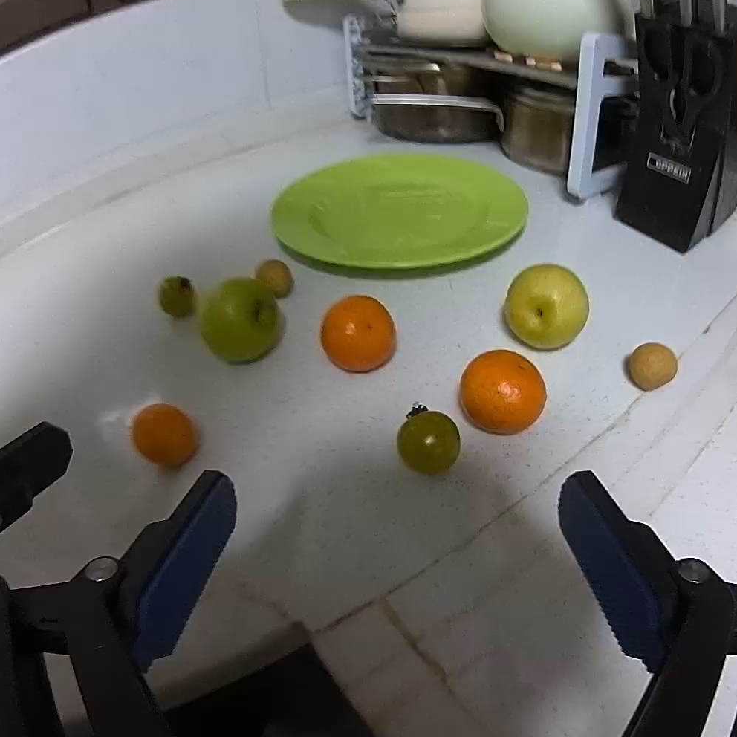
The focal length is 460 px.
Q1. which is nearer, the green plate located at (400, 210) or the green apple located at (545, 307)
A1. Going with the green apple.

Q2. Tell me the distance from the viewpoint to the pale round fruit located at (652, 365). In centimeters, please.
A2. 22.5 centimeters, roughly.

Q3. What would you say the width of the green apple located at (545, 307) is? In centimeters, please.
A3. Maybe 4.7 centimeters.

